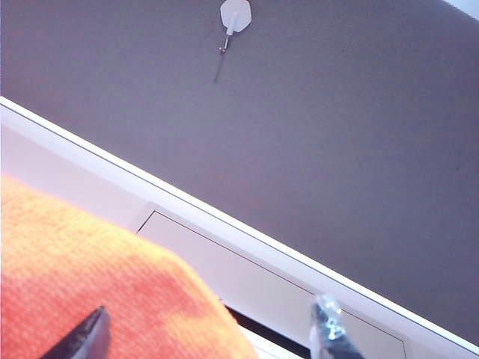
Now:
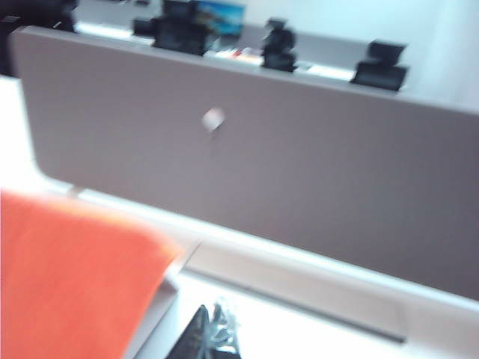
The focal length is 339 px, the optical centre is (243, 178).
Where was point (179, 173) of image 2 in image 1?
[145, 97]
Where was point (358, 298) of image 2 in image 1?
[361, 326]
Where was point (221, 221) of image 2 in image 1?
[194, 183]
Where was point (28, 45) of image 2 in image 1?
out of view
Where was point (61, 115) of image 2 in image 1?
out of view
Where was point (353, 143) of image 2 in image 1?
[445, 123]
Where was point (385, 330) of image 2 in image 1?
out of view
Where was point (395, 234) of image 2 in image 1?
[434, 256]
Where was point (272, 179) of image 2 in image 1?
[294, 144]
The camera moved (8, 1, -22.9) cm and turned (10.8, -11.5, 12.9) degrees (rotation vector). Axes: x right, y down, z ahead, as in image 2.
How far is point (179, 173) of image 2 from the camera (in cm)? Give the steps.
In image 1: (145, 97)
Lens distortion: small
Without the rotation = (145, 97) rotated by (-10.8, 11.5, -12.9) degrees = (209, 179)
Shift in x = 209 - 179 = 30 px
Pixels from centre = 209 - 243 = -34 px
Depth = (focal length · move right - pixels from centre · move ahead) / shift = (339 · 8 - (-34) · (-22.9)) / 30 = (2712 - 778.6) / 30 = 1933.4 / 30 = 64.4 cm
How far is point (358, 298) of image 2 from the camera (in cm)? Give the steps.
In image 1: (361, 326)
Lens distortion: small
Without the rotation = (361, 326) rotated by (-10.8, 11.5, -12.9) degrees = (510, 386)
Shift in x = 510 - 358 = 152 px
Pixels from centre = 510 - 243 = 267 px
Depth = (focal length · move right - pixels from centre · move ahead) / shift = (339 · 8 - 267 · (-22.9)) / 152 = (2712 - (-6114.3)) / 152 = 8826.3 / 152 = 58.1 cm
